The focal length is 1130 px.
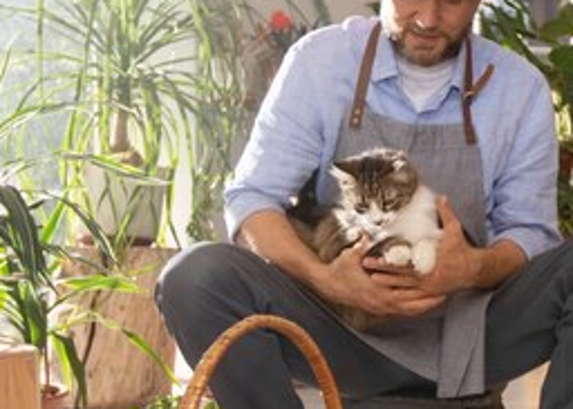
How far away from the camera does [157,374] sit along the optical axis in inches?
126

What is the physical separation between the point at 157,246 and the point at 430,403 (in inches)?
49.4

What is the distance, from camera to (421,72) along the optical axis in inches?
84.8

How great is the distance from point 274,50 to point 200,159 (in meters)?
0.44

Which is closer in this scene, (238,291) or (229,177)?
(238,291)

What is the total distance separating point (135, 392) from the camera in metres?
3.18

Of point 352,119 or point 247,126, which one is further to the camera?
point 247,126

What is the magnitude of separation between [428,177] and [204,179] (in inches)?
50.5

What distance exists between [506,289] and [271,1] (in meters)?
1.82

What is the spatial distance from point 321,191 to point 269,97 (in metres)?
0.20

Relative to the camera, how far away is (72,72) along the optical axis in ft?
10.4

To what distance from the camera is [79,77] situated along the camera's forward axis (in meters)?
3.09

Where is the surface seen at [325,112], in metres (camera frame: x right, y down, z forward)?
(0.08, -0.17, 2.15)

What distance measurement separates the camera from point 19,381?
217cm

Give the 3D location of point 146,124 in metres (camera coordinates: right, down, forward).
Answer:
(-0.37, -0.21, 3.11)

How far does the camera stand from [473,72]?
7.07 ft

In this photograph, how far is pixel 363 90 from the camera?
213 centimetres

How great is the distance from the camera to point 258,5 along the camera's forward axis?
3.59m

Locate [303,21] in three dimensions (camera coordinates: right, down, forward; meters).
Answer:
(0.06, -0.58, 3.63)

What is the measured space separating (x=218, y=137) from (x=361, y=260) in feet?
4.77
